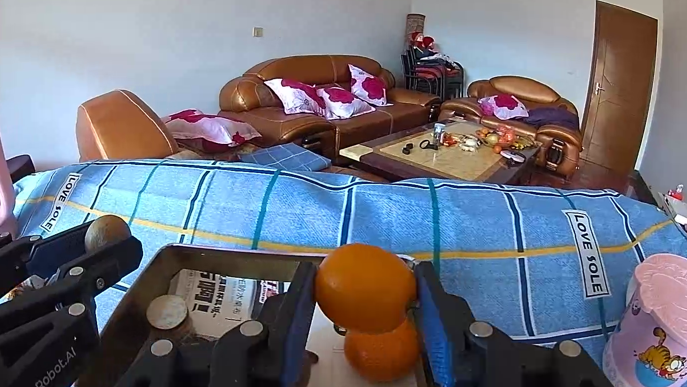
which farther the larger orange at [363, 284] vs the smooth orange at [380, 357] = the smooth orange
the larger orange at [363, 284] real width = 4 centimeters
